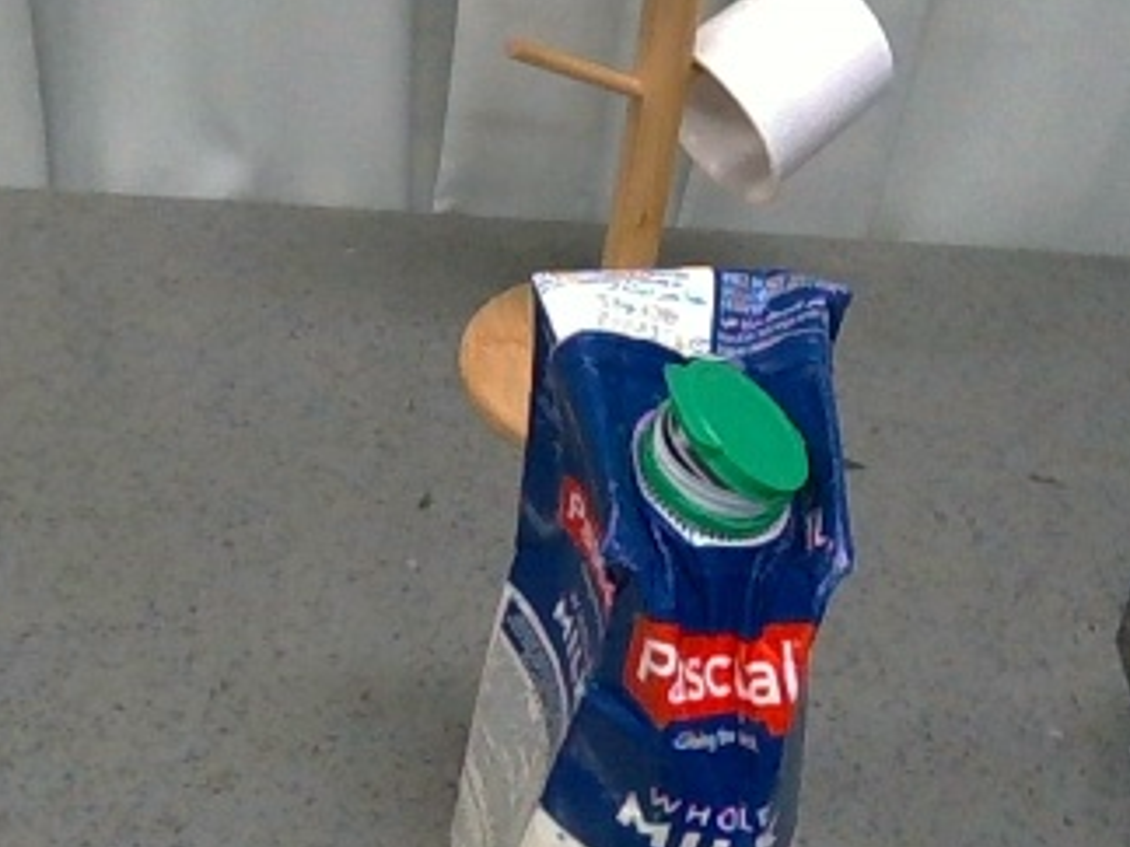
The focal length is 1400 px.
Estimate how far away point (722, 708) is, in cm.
25.9
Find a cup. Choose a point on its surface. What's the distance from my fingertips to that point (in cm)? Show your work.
Where the fingertips would meet: at (542, 584), depth ≈ 10.2 cm
Cup: at (795, 61), depth ≈ 51.4 cm
Ahead = object depth - fingertip depth = 51.4 - 10.2 = 41.2 cm
Right of the fingertips ≈ 13.5 cm
Down from the fingertips ≈ -11.7 cm
Total distance = sqrt(ahead^2 + right^2 + down^2) = sqrt(41.2^2 + 13.5^2 + (-11.7)^2) = 44.9 cm
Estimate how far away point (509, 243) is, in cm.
69.6
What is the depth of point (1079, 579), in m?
0.52
